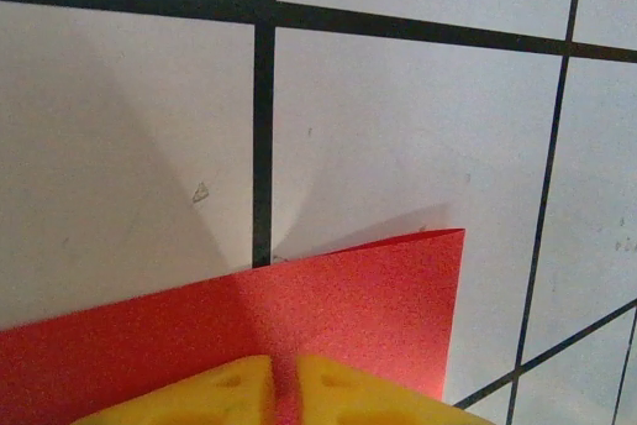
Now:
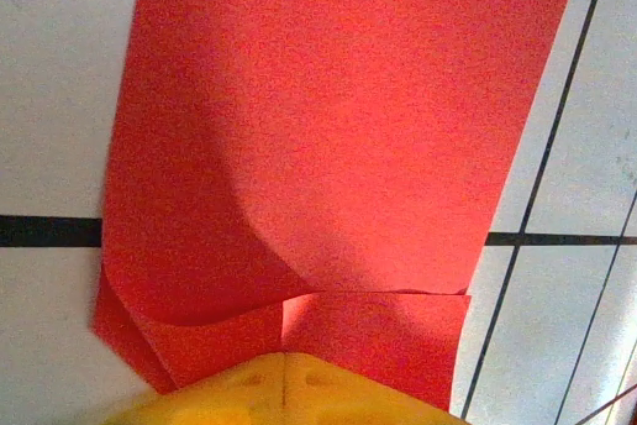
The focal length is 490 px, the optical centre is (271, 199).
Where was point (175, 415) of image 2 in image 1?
on the gripper
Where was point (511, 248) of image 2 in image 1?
[509, 384]
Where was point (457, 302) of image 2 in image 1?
out of view
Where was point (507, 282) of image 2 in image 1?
[512, 408]
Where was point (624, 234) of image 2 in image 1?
out of view
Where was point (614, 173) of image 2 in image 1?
[615, 259]
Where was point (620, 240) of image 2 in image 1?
out of view
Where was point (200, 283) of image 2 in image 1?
out of view
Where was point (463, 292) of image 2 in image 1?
out of view
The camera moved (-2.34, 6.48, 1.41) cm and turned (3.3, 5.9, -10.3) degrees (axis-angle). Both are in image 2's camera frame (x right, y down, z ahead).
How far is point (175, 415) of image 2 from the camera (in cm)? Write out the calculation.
Same point in image 1: it moves with the camera, so can't triangulate
Estimated depth ≈ 6.9 cm
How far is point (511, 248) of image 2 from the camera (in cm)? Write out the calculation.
Same point in image 1: (509, 384)
Lens distortion: small
Without the rotation = (509, 384) rotated by (-3.3, -5.9, 10.3) degrees = (417, 444)
Parallax in y = 444 − 248 = 196 px
Pixels from centre = 444 − 199 = 245 px
Depth = (focal length × move down − pixels from centre × move ahead) / parallax = (490 × 6.48 − 245 × 1.41) / 196 = (3175.2 − 345.45) / 196 = 2829.75 / 196 = 14.4 cm
